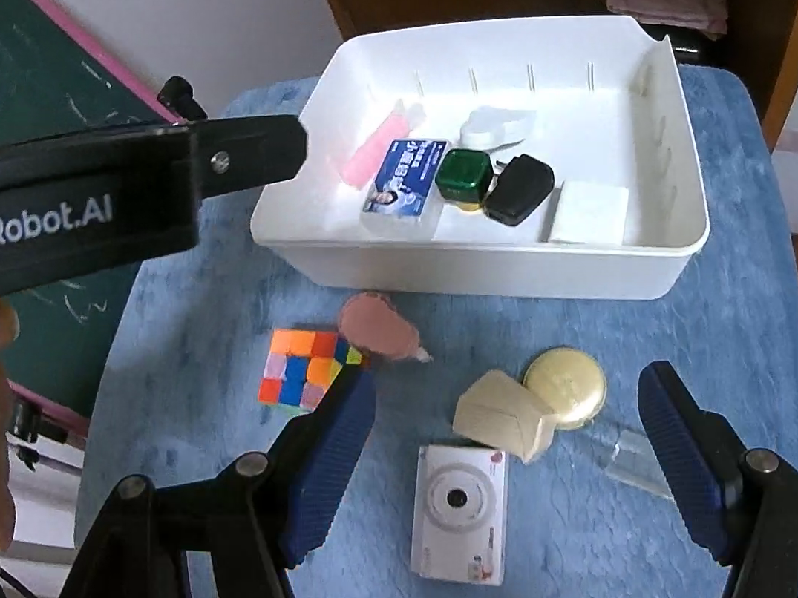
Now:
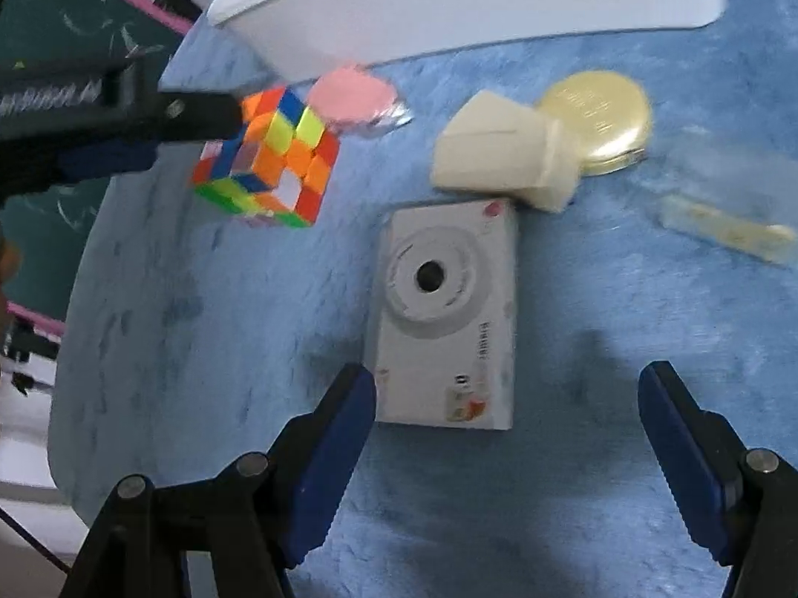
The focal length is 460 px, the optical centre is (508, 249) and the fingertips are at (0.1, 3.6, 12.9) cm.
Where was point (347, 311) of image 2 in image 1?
[390, 502]
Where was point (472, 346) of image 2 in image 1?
[484, 541]
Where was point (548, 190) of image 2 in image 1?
[534, 456]
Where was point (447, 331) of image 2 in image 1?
[468, 531]
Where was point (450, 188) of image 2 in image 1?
[468, 439]
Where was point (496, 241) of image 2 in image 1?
[499, 478]
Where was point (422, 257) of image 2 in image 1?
[452, 485]
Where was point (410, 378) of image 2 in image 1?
[444, 555]
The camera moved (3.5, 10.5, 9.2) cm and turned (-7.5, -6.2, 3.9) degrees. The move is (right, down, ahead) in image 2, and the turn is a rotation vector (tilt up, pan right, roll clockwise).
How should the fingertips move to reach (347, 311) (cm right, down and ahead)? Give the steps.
Same point in image 1: (390, 502)
Lens distortion: too large to triangulate
Depth by eye ~ 19.7 cm
Right of the camera ~ -7.3 cm
Down from the camera ~ 2.8 cm
Offset = (right, down, depth) - fingertips = (-7.3, 2.8, 19.7) - (0.1, 3.6, 12.9) = (-7.4, -0.8, 6.8) cm
Is that point where the fingertips would close? no
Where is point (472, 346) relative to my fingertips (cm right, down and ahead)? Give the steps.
Same point in image 1: (484, 541)
Lens distortion: too large to triangulate
Depth by eye ~ 15.6 cm
Right of the camera = (x - centre x) * depth / focal length = (472 - 508) * 15.6 / 460 = -1.2 cm
Down from the camera = (y - centre y) * depth / focal length = (346 - 249) * 15.6 / 460 = 3.3 cm
Offset = (right, down, depth) - fingertips = (-1.2, 3.3, 15.6) - (0.1, 3.6, 12.9) = (-1.3, -0.3, 2.7) cm
Is that point where the fingertips would close? no
